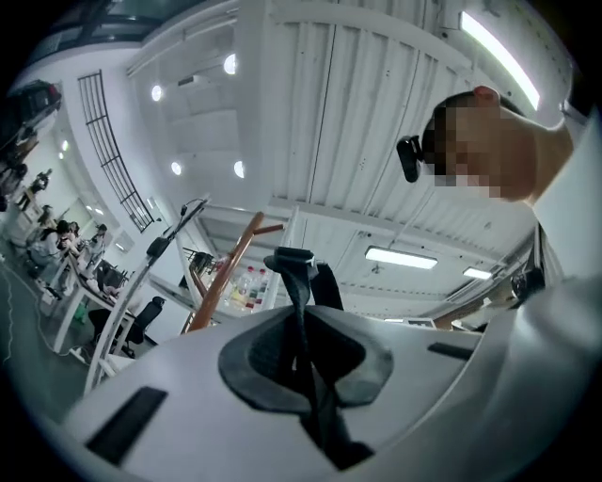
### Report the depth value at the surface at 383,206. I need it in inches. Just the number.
62.9

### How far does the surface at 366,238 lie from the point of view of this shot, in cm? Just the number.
202.6

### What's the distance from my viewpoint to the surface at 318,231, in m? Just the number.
2.091

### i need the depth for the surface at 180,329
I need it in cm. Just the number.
257.2

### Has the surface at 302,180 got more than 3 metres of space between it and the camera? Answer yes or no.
No

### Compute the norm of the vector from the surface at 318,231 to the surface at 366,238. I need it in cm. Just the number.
73.7

